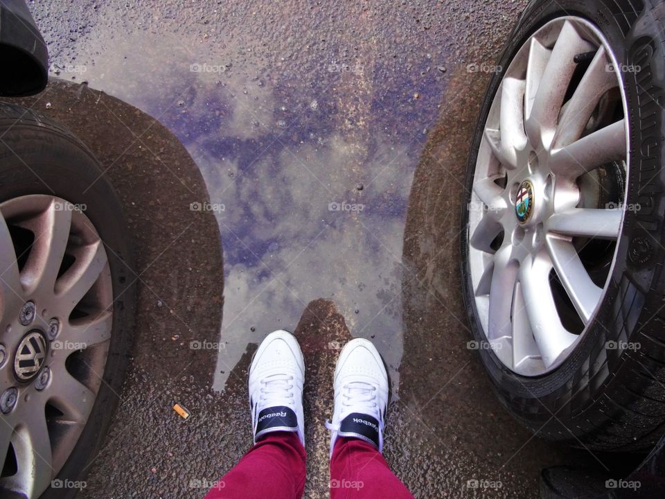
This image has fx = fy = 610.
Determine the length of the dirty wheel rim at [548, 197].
18.7 inches.
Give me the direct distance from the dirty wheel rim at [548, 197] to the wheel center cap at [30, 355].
26.7 inches.
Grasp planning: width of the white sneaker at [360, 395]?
3.3 inches.
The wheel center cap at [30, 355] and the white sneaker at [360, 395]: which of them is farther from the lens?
The white sneaker.
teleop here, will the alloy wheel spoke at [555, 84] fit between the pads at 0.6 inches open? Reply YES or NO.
NO.
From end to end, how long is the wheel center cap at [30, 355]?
2.5 inches.
